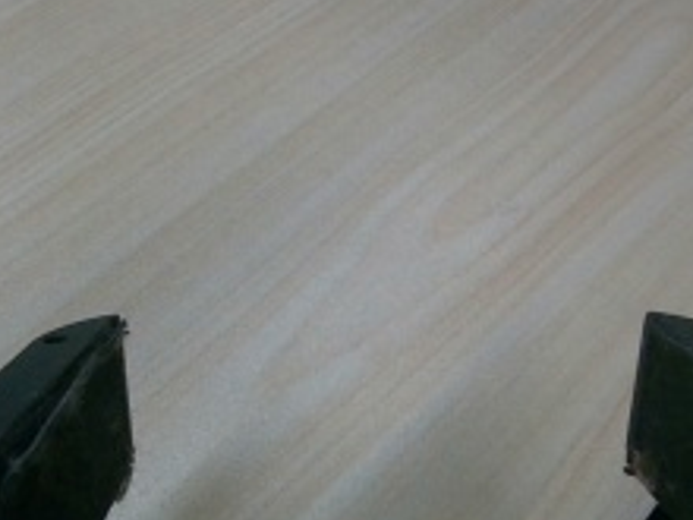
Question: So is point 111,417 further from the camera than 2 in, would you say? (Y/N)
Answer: Y

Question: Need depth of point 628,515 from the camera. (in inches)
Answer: approximately 4.8 in

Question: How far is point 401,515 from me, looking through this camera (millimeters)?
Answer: approximately 119 mm

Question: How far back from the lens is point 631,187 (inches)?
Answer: approximately 6.4 in

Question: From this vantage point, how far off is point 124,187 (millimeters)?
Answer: approximately 154 mm

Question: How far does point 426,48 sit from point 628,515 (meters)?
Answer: approximately 0.123 m

